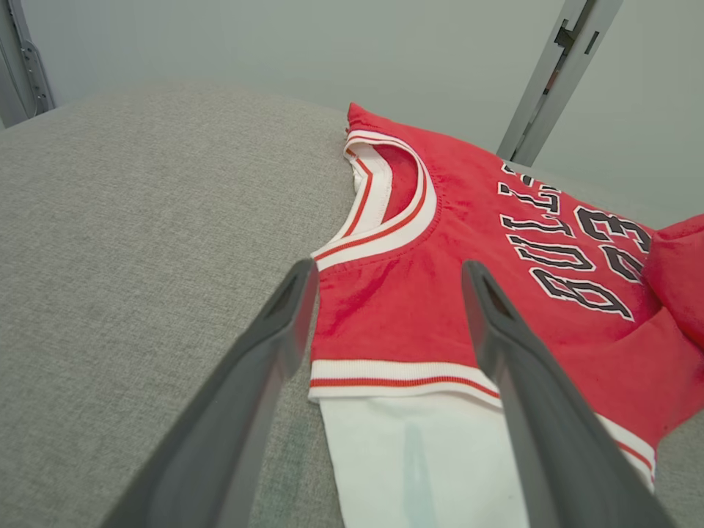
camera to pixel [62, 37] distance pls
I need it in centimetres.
I'd say 72.5 centimetres.
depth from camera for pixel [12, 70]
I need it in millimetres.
I'd estimate 731 millimetres.
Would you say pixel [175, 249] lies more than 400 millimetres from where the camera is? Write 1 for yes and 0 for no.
0
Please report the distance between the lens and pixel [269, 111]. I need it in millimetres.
Roughly 363 millimetres from the viewpoint.
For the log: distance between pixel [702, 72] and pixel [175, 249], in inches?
Roughly 31.5 inches.
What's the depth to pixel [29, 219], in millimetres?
Depth: 210 millimetres.
